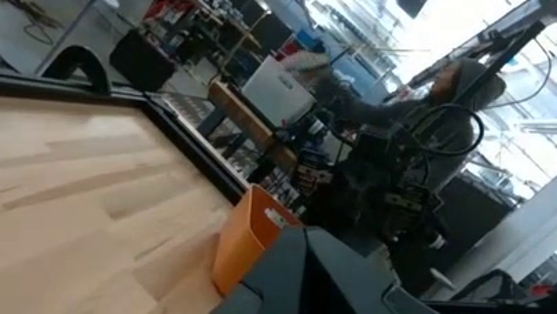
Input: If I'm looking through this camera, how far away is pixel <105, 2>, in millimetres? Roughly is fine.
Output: ~2642 mm
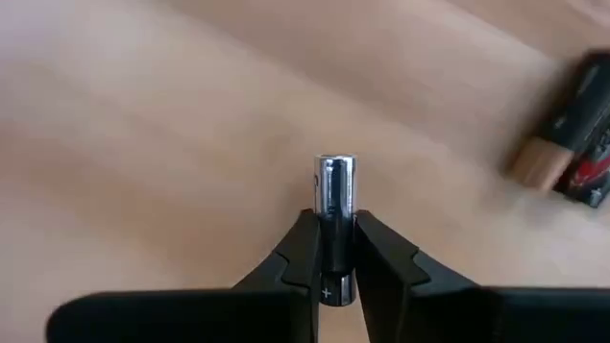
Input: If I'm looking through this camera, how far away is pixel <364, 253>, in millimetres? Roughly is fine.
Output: ~85 mm
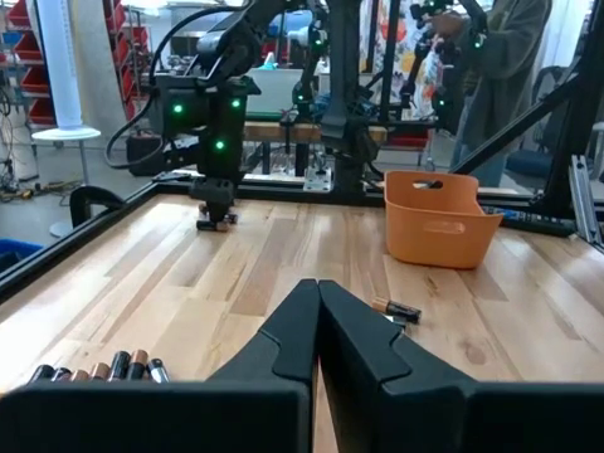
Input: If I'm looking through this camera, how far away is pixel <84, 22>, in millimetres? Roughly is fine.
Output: ~3670 mm
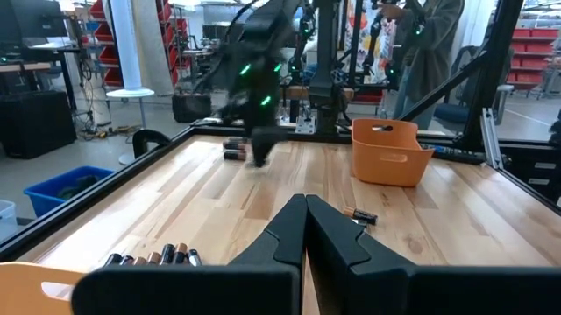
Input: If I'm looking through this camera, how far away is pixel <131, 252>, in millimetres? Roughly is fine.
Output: ~346 mm
